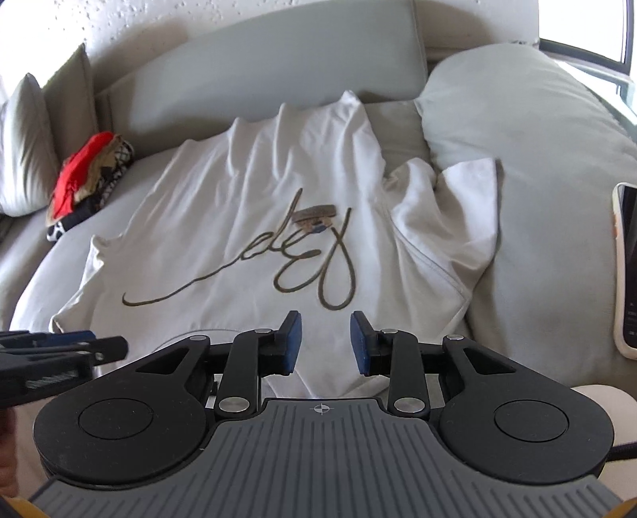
The plump pale grey pillow near (517,119): more than 14 centimetres from the lens or not? True or false? Write "can't see it" for anything that's not in the picture. -> True
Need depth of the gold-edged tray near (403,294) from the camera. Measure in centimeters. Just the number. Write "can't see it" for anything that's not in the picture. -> can't see it
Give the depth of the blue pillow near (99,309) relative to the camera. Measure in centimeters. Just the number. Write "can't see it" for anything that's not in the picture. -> can't see it
